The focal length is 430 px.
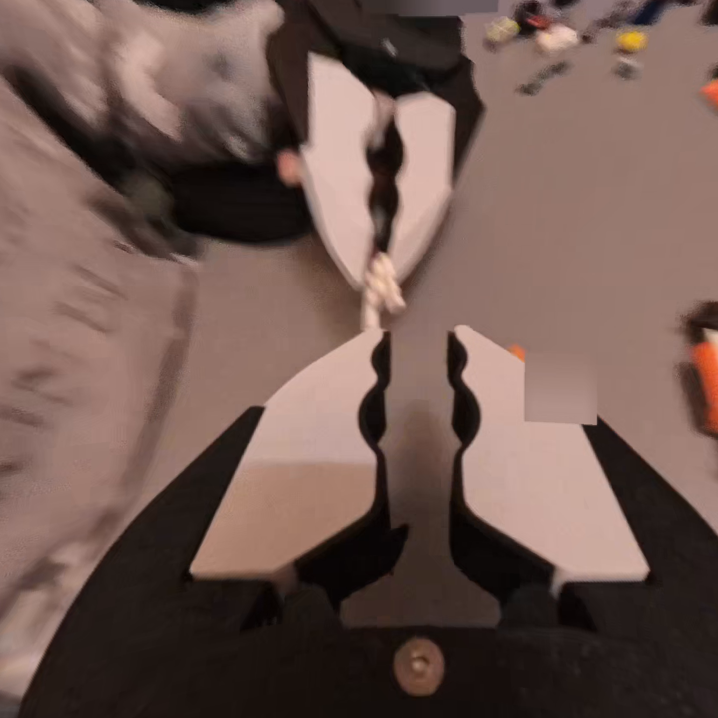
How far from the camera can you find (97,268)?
0.28 metres

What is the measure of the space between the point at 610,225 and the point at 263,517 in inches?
8.87

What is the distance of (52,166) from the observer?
284 millimetres

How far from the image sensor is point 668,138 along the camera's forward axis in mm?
219

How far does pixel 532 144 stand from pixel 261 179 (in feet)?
0.66

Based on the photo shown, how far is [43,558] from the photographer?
249 mm

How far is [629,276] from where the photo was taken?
0.642 ft

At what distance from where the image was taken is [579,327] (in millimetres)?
197

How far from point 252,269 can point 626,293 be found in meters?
0.25

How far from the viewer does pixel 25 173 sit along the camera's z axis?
266 millimetres

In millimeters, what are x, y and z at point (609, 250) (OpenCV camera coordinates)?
(130, -56, 207)

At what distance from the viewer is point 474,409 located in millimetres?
92

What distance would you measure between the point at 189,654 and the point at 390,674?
0.085ft

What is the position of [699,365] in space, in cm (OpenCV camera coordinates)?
(14.1, 0.2, 16.1)

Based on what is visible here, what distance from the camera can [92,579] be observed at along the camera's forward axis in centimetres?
6.8

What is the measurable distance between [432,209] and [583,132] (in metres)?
0.15

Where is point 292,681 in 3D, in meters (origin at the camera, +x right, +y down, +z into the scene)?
(-0.007, 0.036, 0.050)
